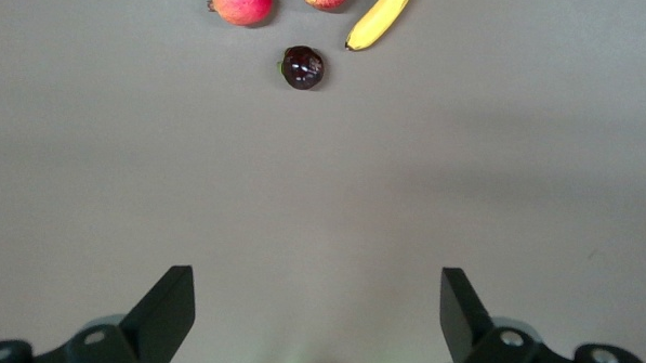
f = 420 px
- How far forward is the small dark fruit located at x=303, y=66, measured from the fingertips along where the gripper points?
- 42.2 cm
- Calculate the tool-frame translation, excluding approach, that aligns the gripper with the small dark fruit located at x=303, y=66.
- left 4.5 cm, up 11.3 cm
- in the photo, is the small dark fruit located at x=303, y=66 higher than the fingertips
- yes
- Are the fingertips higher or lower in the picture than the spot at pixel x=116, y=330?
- higher
